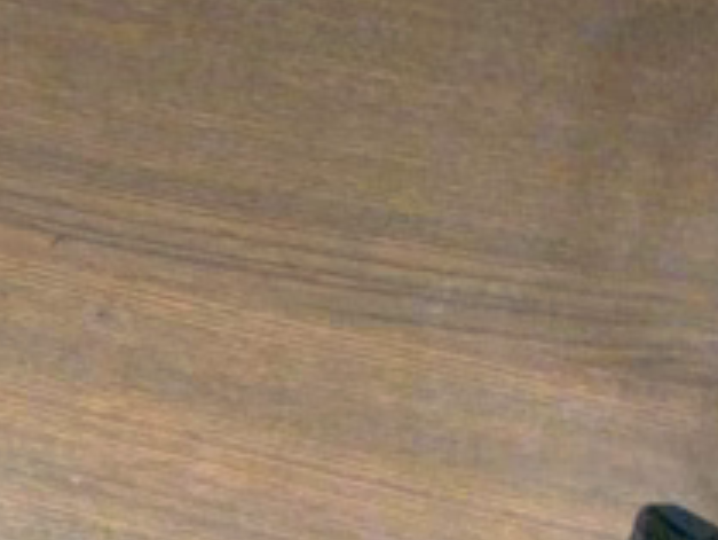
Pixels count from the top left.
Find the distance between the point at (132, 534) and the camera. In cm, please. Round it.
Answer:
Around 44 cm.
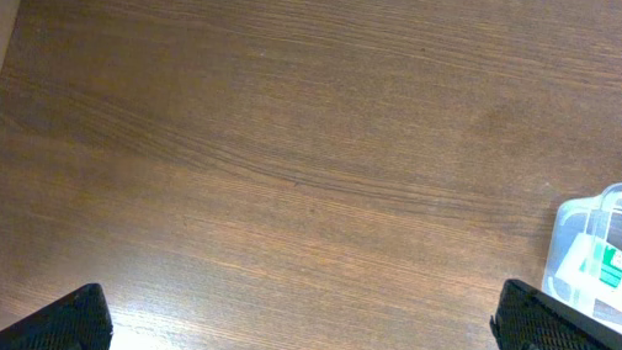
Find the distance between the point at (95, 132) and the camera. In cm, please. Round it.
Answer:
Around 49 cm.
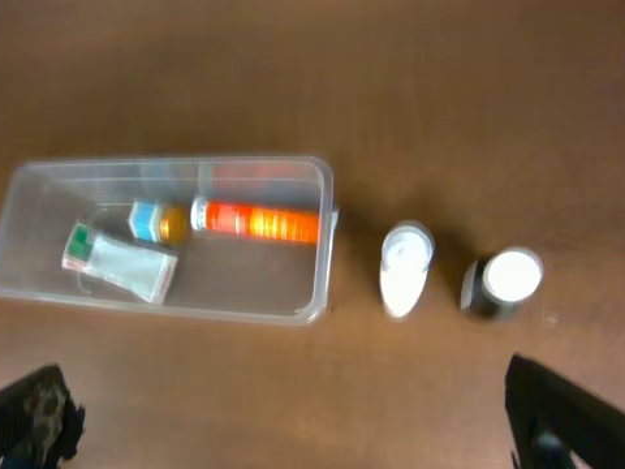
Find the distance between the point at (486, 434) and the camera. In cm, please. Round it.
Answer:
Around 36 cm.
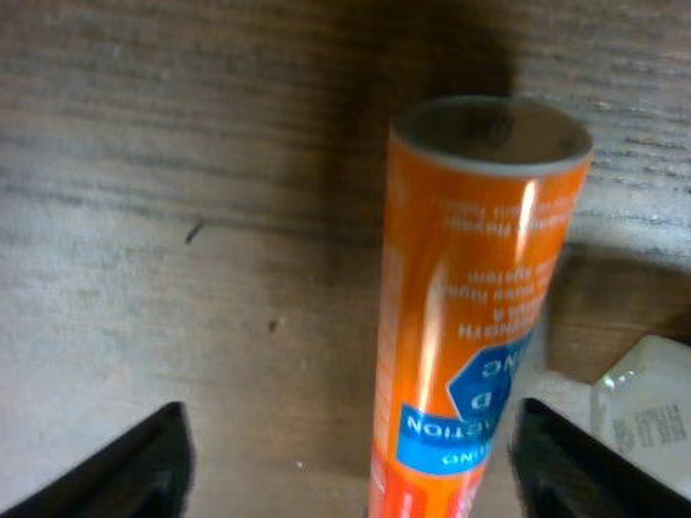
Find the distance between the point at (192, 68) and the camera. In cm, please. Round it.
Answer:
Around 7 cm.
